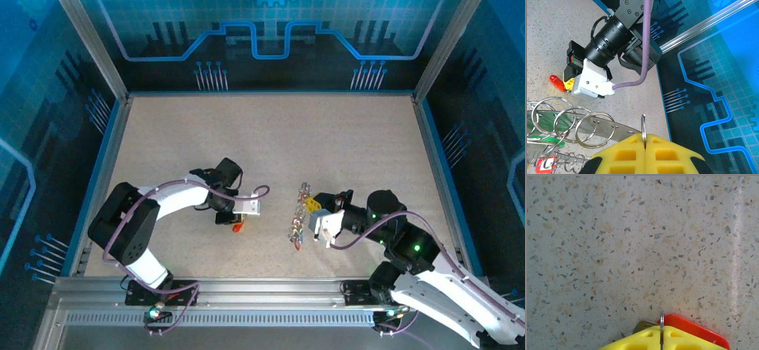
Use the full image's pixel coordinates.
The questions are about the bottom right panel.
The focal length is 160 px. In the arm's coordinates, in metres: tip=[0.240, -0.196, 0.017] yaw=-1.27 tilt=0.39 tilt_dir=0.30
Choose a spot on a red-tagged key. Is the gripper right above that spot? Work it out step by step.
Red-tagged key: at (693, 329)
Spot straight below the gripper: (661, 329)
Gap right in the image ≈ 0.019 m
Gap up in the image ≈ 0.001 m
Image right, in the arm's axes = (cos(yaw), sin(yaw)) = (cos(-1.27), sin(-1.27)) = (0.296, -0.955)
Image up, in the arm's axes = (-sin(yaw), cos(yaw)) = (0.955, 0.296)
Move = gap right × image right + gap up × image up = 0.019 × (0.296, -0.955) + 0.001 × (0.955, 0.296) = (0.007, -0.018) m
Goal = tip + move = (0.240, -0.196) + (0.007, -0.018) = (0.247, -0.214) m
Distance to move = √(0.007² + (-0.018)²) = 0.019 m
Lined up (within 0.02 m)? 0.019 < 0.02, so yes
